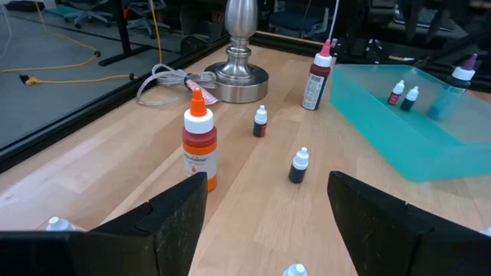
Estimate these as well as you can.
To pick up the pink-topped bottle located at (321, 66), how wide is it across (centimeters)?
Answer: 3.2 cm
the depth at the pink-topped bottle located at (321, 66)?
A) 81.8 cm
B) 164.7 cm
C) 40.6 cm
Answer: C
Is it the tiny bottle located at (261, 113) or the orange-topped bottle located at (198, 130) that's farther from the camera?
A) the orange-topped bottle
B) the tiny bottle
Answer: B
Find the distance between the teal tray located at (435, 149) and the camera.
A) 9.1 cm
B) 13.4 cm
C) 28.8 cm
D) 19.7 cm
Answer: C
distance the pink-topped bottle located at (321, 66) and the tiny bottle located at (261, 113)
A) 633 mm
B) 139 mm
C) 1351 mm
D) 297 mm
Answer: B
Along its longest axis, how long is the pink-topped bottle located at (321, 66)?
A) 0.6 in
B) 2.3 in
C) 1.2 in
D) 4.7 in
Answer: D
